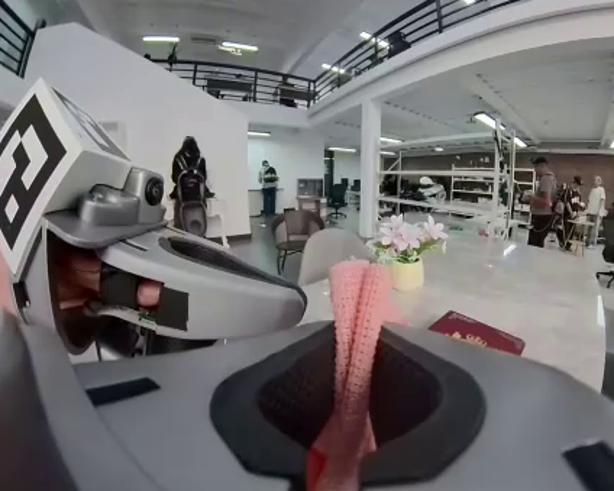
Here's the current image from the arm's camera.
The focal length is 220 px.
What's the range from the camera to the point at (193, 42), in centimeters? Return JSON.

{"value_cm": 370.7}

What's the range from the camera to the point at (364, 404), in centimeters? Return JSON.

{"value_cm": 9.2}

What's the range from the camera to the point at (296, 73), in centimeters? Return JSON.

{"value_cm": 445.5}

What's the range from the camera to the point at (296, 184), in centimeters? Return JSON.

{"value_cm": 541.4}

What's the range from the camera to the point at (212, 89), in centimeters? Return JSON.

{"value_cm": 403.9}

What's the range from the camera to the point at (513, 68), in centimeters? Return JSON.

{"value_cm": 139.8}

